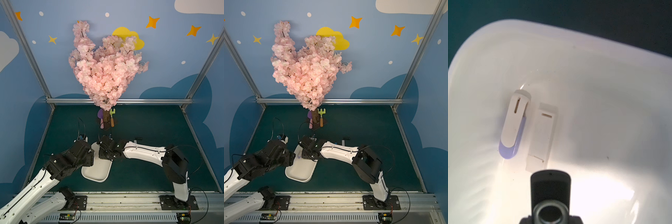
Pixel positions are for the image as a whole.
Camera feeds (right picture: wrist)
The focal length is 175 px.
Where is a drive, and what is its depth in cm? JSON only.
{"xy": [550, 193], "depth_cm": 8.4}
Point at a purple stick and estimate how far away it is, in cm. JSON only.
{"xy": [514, 126], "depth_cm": 15.8}
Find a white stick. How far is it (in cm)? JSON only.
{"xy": [543, 131], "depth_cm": 15.4}
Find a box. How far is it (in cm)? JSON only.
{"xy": [658, 118], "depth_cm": 12.2}
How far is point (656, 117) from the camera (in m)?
0.122
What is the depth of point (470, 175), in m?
0.157
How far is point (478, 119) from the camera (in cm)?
14.0
